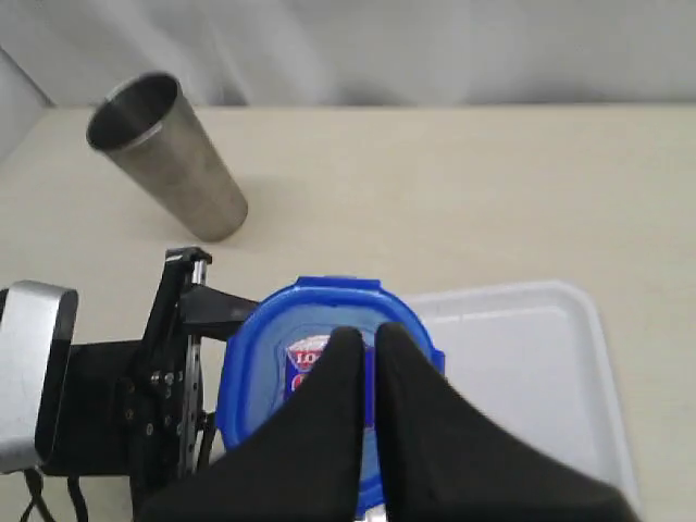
Q: how much farther is the spot at pixel (413, 97) compared to the tumbler at (169, 158)
[inches]
A: ~4.6 in.
Q: how much farther is the spot at pixel (214, 40) compared to the spot at pixel (168, 414)
[inches]
A: ~13.5 in.
Q: how much farther is the spot at pixel (184, 236) compared to the tray at (522, 371)
[inches]
A: ~7.5 in.
Q: Along the viewing direction, how far away is the spot at pixel (690, 400), in inches?
A: ~13.4 in.
Q: Does the camera see the spot at pixel (593, 277) from a shorter distance than the spot at pixel (298, 90)? Write 1 for yes and 0 for no.
A: 1
